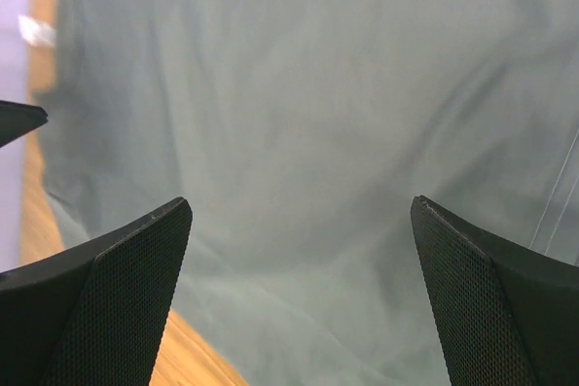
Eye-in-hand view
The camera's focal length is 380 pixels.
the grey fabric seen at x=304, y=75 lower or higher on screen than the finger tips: Higher.
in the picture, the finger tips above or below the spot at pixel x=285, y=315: Above.
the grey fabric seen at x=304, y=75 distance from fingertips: 12.8 cm.
